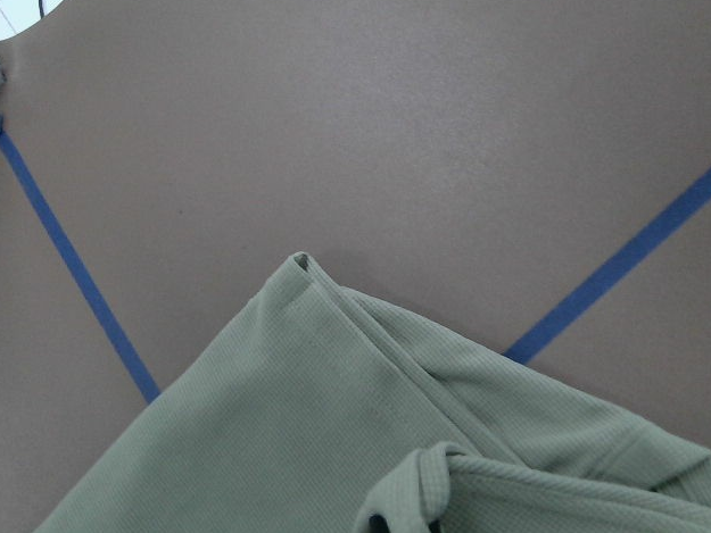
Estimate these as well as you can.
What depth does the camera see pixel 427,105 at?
279 mm
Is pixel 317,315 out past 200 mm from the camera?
yes
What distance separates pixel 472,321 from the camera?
246 mm
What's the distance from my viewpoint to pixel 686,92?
243 mm
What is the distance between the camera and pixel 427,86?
282 mm
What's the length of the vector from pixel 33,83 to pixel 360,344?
314 mm
